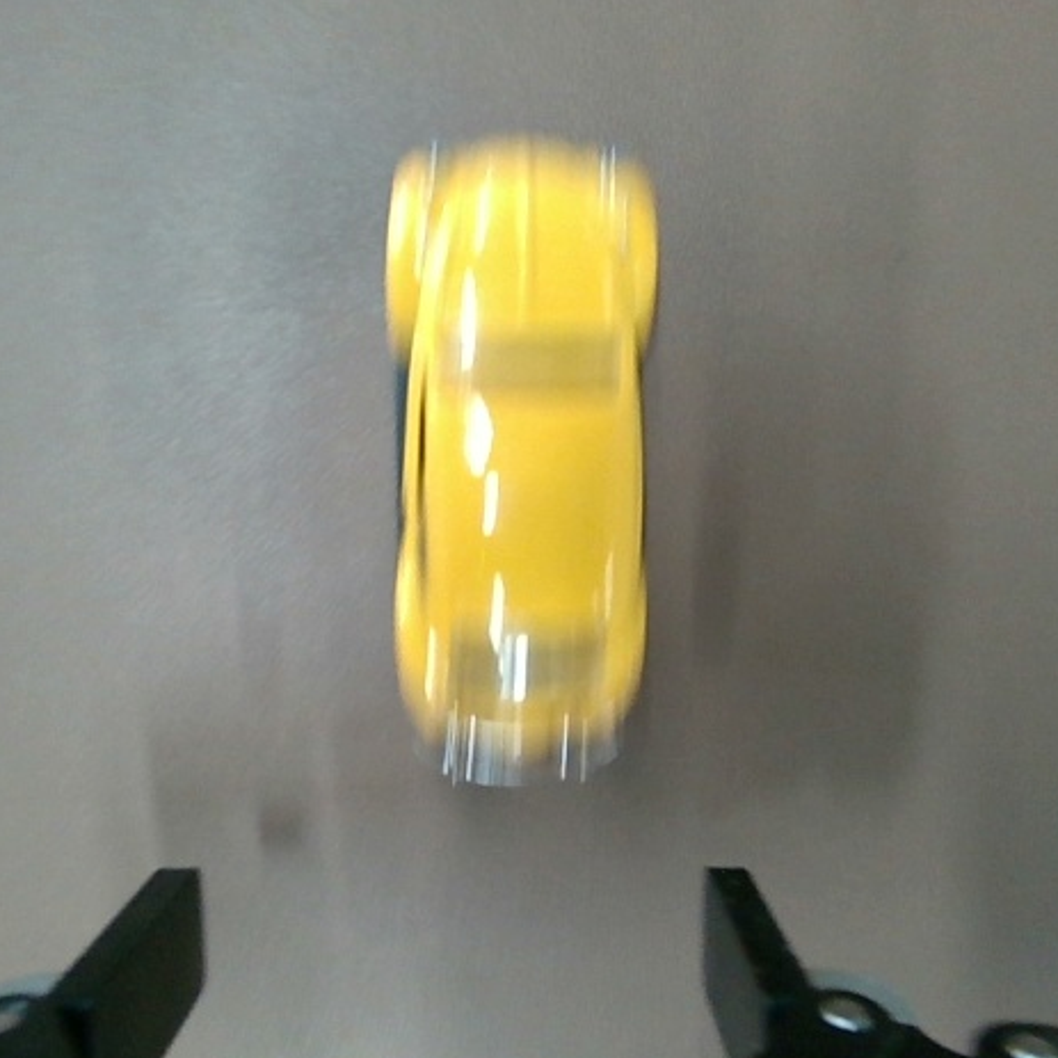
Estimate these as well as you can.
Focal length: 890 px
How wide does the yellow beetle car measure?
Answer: ~3.8 cm
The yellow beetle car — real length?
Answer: ~12.5 cm
